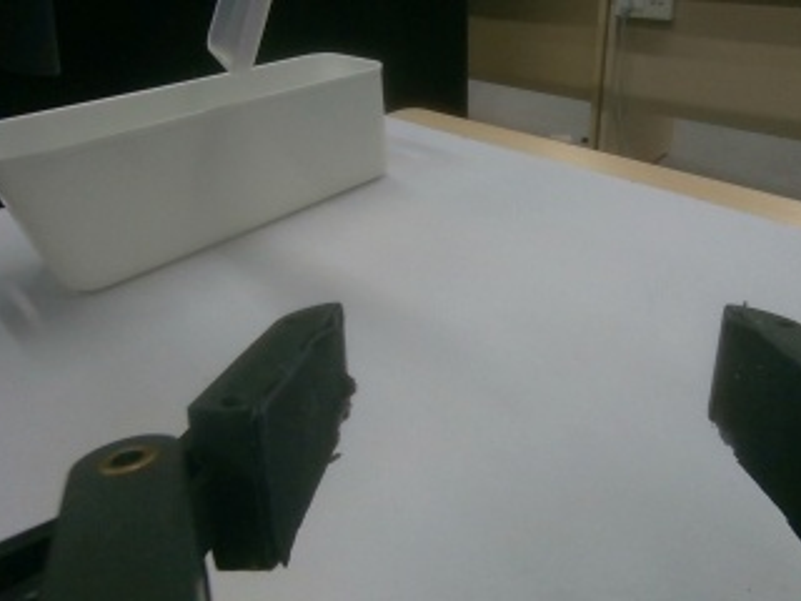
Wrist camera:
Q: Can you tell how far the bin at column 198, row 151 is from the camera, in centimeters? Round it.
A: about 36 centimeters
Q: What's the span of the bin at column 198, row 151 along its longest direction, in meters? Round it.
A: about 0.26 meters
